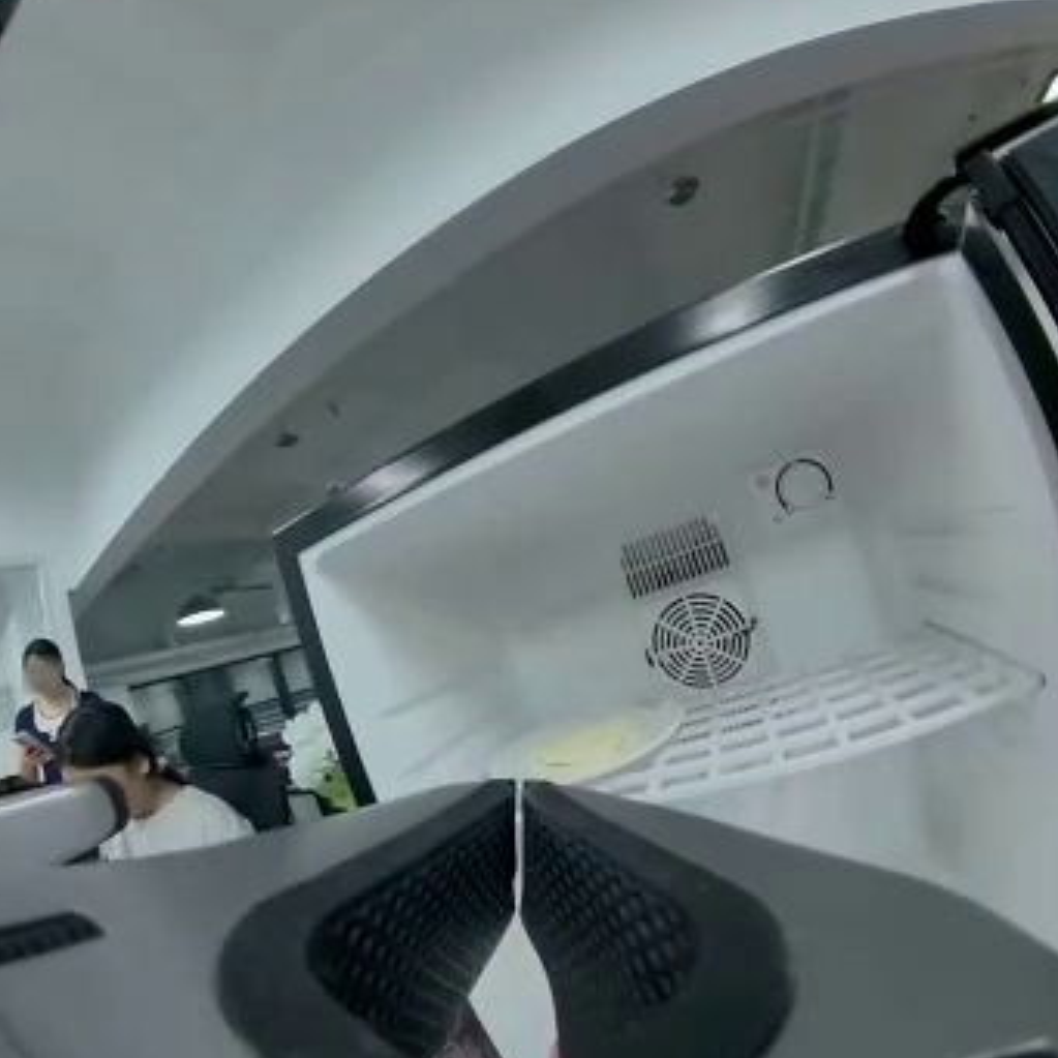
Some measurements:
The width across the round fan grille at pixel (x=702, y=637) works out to 3.3 inches.
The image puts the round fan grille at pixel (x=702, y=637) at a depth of 14.5 inches.
